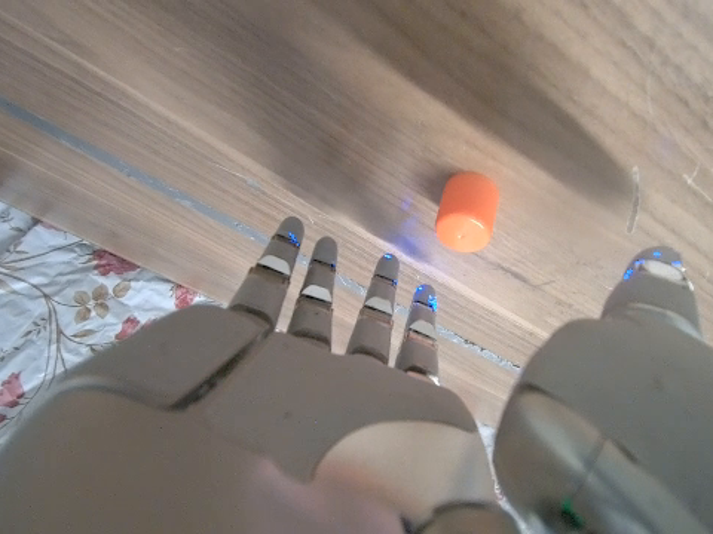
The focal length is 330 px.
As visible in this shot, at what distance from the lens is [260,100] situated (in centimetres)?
16.9

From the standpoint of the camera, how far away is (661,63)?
0.092m

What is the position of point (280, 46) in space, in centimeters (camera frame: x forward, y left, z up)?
(14.2, 3.0, 8.2)

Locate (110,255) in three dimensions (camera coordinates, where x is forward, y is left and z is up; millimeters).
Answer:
(502, 333, 13)

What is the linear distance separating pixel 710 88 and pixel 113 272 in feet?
1.949

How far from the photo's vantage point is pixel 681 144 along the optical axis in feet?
0.349

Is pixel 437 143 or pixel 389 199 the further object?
pixel 389 199

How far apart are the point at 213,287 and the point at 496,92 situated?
0.412m

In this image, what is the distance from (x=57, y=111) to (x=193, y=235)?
0.118m

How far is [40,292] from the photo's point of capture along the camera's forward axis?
0.467m

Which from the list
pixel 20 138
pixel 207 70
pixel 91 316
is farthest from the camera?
pixel 91 316

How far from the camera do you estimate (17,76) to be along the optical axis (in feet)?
0.754

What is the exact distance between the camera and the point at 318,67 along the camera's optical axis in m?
0.142

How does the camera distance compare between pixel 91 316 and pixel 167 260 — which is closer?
pixel 167 260

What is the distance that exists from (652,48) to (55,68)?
0.924ft

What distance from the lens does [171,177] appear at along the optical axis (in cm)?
26.0

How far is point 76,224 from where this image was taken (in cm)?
43.0
